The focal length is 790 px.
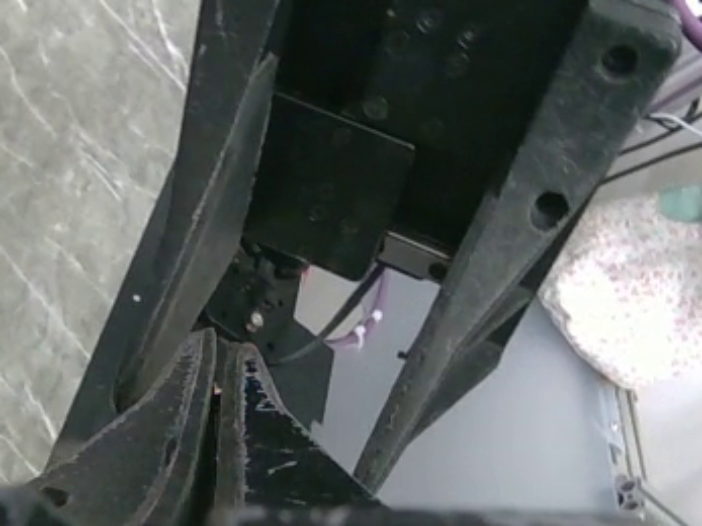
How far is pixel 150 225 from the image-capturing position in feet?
1.653

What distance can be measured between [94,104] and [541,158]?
1.363ft

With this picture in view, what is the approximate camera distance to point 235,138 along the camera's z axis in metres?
0.180

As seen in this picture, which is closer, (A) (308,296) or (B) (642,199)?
(A) (308,296)

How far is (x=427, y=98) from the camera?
0.625 feet

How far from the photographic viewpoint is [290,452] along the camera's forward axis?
0.091 m

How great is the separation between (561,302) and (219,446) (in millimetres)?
805

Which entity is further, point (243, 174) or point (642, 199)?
point (642, 199)

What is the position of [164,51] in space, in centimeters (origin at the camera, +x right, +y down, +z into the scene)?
(-14.6, -16.6, 60.8)

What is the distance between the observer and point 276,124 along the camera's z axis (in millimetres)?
204

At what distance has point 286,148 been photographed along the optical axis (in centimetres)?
20.8

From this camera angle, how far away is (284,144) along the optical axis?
20.7cm

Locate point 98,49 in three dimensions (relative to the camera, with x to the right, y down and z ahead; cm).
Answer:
(-18.1, -15.3, 54.9)

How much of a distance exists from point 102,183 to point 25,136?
0.181 ft

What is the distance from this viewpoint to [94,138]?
503mm

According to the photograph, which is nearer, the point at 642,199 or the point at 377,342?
the point at 377,342

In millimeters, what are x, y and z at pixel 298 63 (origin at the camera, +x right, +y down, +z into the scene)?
(-13, -50, 197)

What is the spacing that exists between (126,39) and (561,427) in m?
0.533

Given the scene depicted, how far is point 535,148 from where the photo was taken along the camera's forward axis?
174mm

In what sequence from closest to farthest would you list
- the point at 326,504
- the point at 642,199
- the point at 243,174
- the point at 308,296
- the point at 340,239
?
the point at 326,504 → the point at 243,174 → the point at 340,239 → the point at 308,296 → the point at 642,199

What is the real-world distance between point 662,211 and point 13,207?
637 millimetres

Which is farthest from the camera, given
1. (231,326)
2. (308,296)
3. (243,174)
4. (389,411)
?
(308,296)

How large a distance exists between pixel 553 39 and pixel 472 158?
0.034 m
